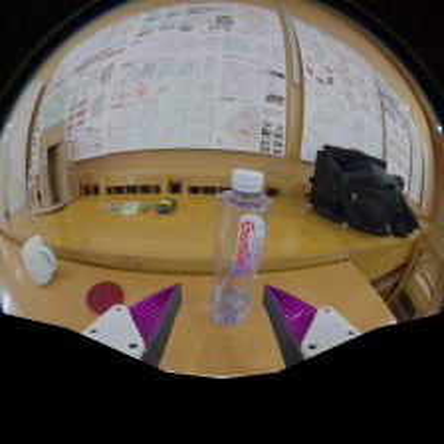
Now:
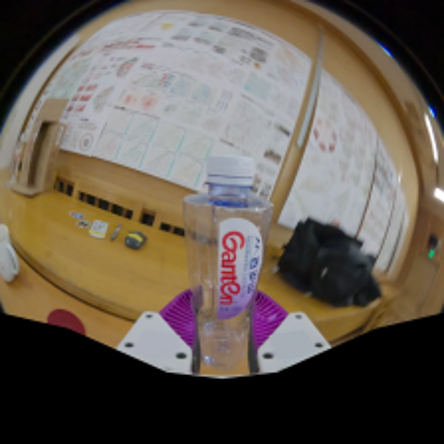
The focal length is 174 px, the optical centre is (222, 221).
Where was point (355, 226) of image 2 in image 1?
[380, 154]
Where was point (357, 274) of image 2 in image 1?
[388, 196]
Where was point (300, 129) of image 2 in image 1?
[292, 70]
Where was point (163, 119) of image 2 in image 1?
[160, 99]
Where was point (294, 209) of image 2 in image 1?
[312, 143]
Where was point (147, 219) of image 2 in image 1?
[176, 187]
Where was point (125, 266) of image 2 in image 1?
[159, 227]
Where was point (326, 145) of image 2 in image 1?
[323, 79]
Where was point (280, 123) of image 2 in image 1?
[271, 69]
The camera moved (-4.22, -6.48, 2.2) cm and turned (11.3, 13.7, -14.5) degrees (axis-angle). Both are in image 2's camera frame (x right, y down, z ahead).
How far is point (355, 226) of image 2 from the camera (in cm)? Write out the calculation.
Match in image 1: (380, 154)
Lens distortion: too large to triangulate
Estimated depth ~ 106.1 cm
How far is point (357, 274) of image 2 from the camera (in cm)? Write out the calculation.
Match in image 1: (388, 196)
Lens distortion: too large to triangulate
Estimated depth ~ 47.5 cm
